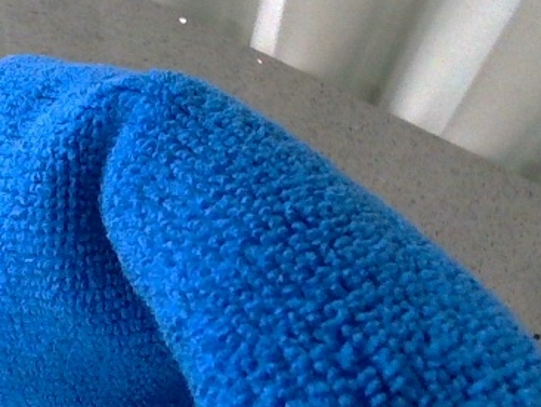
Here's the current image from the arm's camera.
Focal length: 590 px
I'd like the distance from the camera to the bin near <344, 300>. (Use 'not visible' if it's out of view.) not visible
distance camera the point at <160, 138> Roughly 7.4cm
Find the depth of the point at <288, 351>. Roughly 6.1cm
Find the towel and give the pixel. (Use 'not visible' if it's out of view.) <293, 344>
